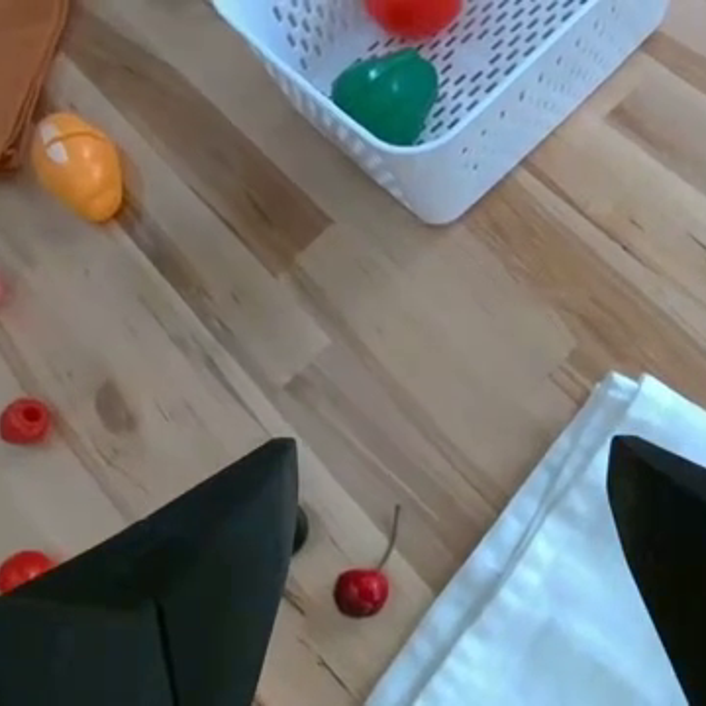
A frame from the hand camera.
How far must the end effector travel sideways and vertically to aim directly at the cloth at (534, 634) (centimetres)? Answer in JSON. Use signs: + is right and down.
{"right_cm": 4.3, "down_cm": 14.0}

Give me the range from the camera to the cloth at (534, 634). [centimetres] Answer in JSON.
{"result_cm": 25.6}

